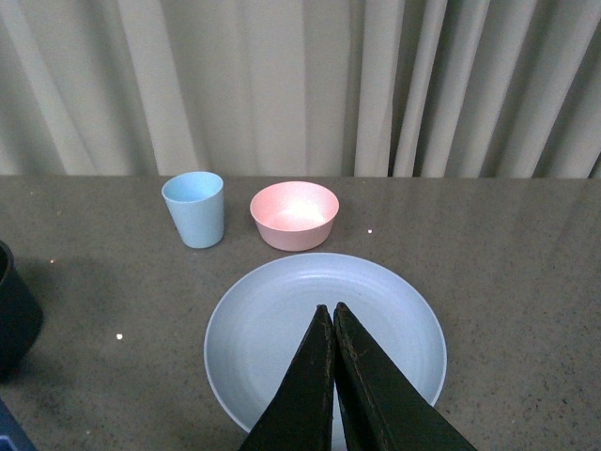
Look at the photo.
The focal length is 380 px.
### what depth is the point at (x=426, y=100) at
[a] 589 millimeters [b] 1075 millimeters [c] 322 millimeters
a

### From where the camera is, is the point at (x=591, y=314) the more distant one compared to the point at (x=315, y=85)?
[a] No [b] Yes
a

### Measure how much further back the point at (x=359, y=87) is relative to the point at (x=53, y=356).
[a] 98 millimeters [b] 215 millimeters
b

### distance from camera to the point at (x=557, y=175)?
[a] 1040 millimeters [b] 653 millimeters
b

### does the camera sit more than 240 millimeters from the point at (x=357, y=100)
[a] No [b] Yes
b

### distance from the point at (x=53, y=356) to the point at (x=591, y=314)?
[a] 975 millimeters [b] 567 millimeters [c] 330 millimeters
b

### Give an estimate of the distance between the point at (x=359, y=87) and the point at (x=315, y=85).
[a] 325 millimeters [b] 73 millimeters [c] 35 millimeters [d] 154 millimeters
b

